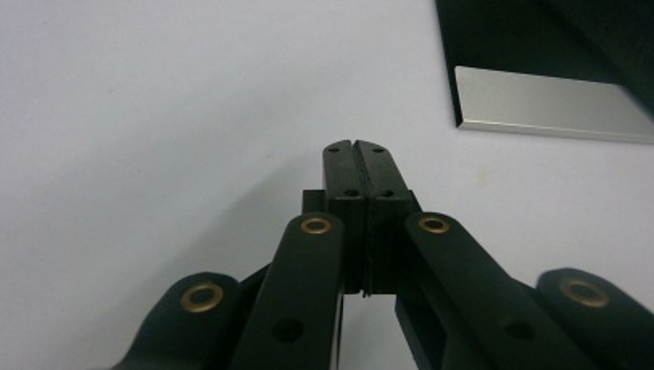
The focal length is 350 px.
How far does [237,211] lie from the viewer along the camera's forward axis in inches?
4.83

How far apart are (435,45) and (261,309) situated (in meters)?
0.157

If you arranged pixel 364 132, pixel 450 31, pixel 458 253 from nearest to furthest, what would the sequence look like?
pixel 458 253 → pixel 364 132 → pixel 450 31

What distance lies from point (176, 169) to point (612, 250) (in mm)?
180

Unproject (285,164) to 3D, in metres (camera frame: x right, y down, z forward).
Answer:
(-0.015, -0.008, 0.132)

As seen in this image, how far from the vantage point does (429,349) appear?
69mm

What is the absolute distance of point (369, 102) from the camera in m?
0.150

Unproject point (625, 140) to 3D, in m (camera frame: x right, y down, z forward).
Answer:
(0.148, -0.022, 0.170)

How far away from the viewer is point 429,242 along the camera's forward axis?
0.233 ft

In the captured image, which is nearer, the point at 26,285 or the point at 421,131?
the point at 26,285

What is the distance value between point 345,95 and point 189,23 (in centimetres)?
7.2

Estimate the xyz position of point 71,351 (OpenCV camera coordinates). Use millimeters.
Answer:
(-73, 48, 99)

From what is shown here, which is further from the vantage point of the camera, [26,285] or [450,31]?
[450,31]

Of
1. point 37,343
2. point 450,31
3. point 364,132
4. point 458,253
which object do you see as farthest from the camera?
point 450,31

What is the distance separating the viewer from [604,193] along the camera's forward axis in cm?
15.7

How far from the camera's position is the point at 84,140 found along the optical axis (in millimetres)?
121

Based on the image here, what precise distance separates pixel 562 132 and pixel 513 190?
46 mm

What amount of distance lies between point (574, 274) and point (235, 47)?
13.9 centimetres

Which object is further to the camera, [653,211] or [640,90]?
[640,90]

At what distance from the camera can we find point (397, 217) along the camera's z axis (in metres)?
0.083

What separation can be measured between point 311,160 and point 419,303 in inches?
2.92

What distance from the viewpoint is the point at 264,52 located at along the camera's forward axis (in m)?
0.148

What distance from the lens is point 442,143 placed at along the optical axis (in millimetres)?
149
